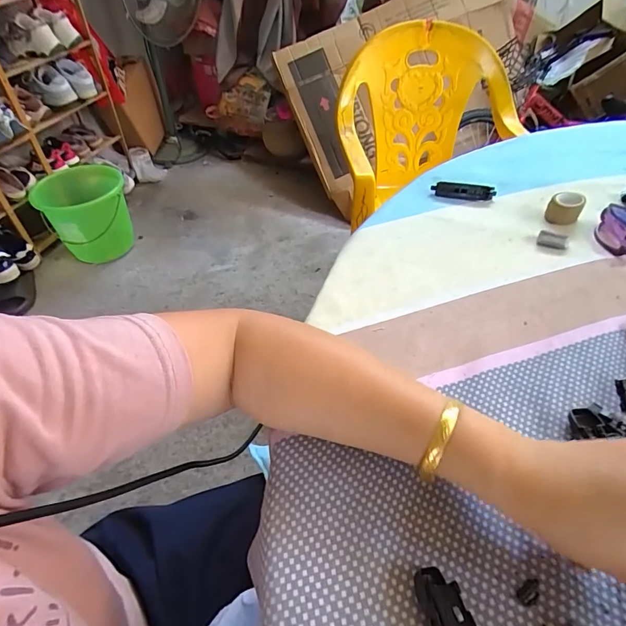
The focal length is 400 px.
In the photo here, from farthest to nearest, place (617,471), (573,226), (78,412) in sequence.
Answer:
(573,226) → (78,412) → (617,471)

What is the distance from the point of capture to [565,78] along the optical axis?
6.629ft

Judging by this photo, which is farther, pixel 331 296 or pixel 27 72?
pixel 27 72

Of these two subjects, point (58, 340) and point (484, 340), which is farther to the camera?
point (484, 340)

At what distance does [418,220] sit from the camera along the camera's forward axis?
18.93 inches

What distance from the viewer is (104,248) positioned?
5.545 ft

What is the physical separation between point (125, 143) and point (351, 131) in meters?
1.741

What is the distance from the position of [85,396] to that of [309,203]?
78.42 inches

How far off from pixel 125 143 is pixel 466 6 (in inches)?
74.86

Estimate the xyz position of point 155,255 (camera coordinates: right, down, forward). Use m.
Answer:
(-0.758, -0.278, 1.933)

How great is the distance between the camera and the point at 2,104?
1554 millimetres

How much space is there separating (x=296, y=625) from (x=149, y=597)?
0.276m

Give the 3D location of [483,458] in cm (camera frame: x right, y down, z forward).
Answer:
(9.3, 7.9, 22.3)

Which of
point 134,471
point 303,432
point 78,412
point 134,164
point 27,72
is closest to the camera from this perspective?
point 78,412

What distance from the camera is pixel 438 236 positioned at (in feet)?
1.490

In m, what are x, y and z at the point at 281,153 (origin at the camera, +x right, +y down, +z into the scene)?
(-0.186, -0.945, 2.367)

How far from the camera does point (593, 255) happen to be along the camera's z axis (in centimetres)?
42.6

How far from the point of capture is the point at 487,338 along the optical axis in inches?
13.82

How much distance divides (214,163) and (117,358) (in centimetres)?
252.4

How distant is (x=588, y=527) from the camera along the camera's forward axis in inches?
7.59

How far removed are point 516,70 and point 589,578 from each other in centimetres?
204.8

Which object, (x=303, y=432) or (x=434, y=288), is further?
(x=434, y=288)

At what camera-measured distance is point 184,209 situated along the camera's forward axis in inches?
82.71
